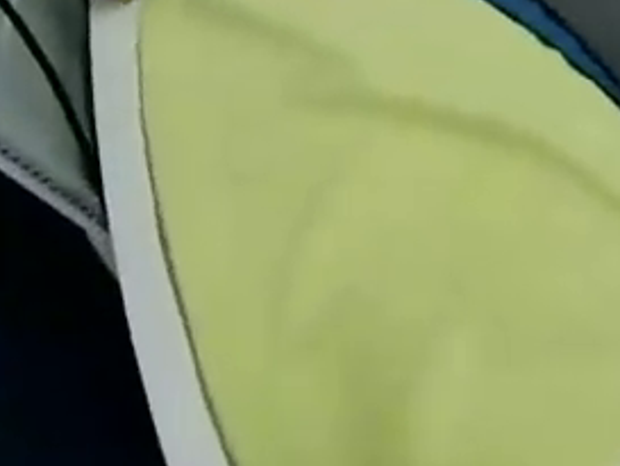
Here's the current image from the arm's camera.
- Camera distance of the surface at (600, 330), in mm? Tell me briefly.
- Somewhere near 136 millimeters.
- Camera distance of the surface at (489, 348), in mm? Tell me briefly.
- Somewhere near 134 millimeters.
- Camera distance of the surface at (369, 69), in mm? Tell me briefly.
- Somewhere near 204 millimeters.
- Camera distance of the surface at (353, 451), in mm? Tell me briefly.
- Somewhere near 118 millimeters.
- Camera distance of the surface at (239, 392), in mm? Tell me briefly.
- Somewhere near 128 millimeters.
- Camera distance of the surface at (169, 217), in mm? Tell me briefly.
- Somewhere near 161 millimeters.
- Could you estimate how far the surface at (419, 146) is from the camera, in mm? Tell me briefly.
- It's about 178 millimeters away.
